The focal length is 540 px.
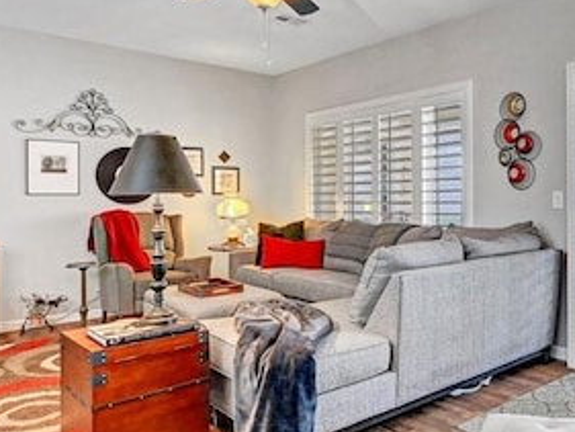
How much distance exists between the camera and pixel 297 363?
235 centimetres

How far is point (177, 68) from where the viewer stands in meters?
6.46

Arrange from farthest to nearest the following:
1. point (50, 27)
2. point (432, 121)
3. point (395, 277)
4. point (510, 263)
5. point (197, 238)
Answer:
point (197, 238)
point (50, 27)
point (432, 121)
point (510, 263)
point (395, 277)

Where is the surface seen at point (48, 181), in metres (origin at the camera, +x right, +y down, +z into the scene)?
(-2.12, -0.35, 5.88)

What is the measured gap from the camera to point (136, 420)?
2.52 m

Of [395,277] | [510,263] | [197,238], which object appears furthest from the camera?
[197,238]

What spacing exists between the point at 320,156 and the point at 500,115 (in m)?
2.60

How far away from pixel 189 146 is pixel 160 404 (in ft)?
14.3

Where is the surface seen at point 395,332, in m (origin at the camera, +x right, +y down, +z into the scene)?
(0.58, 0.60, 2.74)

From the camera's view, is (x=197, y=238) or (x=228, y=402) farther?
(x=197, y=238)

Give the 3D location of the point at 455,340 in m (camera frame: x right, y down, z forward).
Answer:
(0.98, 0.72, 2.97)

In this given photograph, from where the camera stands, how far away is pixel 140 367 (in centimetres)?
250

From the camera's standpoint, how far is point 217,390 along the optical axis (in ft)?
9.65

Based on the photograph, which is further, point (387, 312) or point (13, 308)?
point (13, 308)

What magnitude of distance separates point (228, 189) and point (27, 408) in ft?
11.9

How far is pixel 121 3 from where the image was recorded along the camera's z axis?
471cm

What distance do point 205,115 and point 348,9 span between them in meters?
2.68

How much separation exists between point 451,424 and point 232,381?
3.76 feet

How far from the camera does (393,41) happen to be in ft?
16.8

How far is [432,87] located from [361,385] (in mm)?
2993

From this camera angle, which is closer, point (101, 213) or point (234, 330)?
point (234, 330)

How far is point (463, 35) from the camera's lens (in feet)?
14.2

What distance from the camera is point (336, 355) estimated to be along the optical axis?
2548 mm
